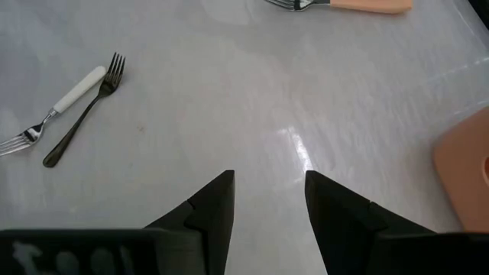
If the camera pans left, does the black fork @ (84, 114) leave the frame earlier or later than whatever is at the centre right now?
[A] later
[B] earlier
[A]

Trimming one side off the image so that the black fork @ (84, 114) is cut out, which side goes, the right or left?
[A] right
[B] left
[B]

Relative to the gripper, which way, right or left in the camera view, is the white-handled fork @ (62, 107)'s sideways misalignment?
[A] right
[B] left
[B]

